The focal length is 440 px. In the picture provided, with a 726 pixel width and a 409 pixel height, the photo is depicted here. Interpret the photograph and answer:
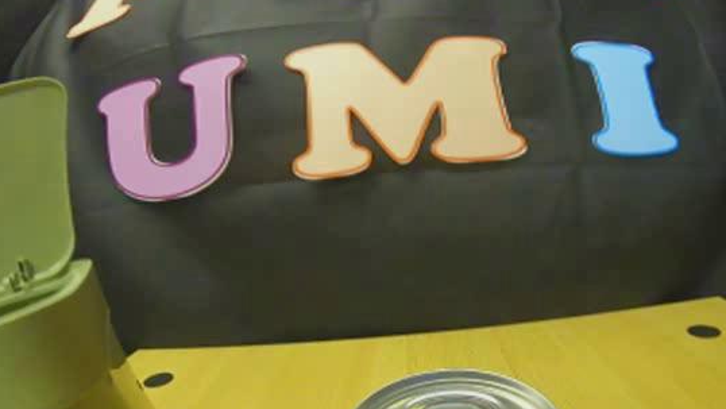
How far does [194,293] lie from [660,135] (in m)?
0.899

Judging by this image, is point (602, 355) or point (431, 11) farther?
point (431, 11)

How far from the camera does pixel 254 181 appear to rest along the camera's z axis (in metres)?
0.693

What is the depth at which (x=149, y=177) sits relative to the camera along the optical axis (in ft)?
2.319

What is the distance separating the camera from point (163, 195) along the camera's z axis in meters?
0.710

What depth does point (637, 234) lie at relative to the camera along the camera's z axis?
2.067 ft

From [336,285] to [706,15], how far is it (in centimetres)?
91.3

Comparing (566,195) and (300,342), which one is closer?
(566,195)

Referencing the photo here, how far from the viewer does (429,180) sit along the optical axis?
2.168 ft

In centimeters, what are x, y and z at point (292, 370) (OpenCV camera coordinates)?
(-12.8, 29.8, 64.3)

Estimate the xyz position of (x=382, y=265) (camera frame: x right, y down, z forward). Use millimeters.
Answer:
(32, 114, 698)

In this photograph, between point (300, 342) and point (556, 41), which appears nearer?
point (556, 41)

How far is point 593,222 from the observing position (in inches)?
25.07

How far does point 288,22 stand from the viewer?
0.671 m

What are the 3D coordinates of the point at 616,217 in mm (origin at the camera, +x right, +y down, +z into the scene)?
(424, 12, 630)

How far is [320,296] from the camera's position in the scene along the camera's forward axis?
0.723 meters

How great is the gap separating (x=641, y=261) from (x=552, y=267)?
0.582 feet

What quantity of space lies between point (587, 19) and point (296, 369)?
0.842 metres

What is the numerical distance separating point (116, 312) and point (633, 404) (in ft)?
3.207

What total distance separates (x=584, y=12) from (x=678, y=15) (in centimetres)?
18.9

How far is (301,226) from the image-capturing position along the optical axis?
698mm
